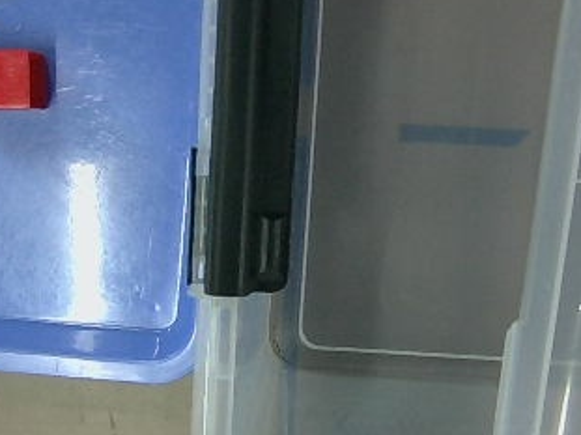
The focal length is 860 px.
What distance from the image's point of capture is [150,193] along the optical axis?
0.495 metres

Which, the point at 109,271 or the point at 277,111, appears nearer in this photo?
the point at 277,111

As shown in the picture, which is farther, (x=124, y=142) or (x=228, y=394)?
(x=124, y=142)

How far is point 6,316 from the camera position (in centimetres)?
50.3

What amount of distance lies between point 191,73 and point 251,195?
0.608 ft

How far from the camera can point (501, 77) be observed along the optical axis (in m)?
0.489

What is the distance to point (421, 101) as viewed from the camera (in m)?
0.490

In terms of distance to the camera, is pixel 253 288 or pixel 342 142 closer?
pixel 253 288

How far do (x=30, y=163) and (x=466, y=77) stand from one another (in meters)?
0.252

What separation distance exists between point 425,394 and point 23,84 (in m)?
0.288

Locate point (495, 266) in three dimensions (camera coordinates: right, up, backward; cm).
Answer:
(11.9, -2.8, -50.3)

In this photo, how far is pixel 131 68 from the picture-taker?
0.487 m

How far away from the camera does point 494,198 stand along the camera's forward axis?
498mm

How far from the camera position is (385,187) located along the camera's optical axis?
0.496 metres

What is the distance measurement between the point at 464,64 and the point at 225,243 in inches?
8.96

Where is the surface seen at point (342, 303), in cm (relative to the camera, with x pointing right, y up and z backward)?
(3.0, -5.0, -50.4)

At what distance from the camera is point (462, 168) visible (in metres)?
0.495

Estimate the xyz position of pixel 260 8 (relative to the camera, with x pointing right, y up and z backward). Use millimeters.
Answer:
(-11, 76, -315)

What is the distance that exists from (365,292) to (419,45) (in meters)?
0.144

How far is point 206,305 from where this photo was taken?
13.04 inches

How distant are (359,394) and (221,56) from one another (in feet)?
0.850
